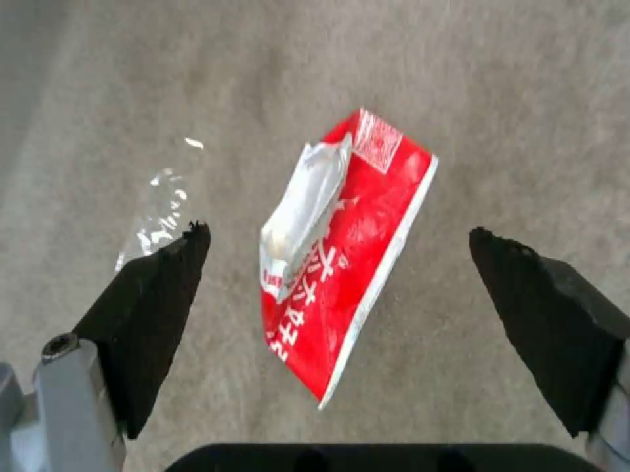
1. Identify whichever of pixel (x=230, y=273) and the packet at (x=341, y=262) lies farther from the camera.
pixel (x=230, y=273)
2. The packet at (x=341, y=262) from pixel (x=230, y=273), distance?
approx. 9.9 centimeters
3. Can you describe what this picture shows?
A crumpled red wrapper with white lettering and a silvery inside lies on a grayish-brown surface between two black gripper fingers, with a shiny clear piece of plastic to its left.
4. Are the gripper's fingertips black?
Yes, they're black.
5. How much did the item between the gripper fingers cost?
The photo doesn't show its price, so I can't tell.
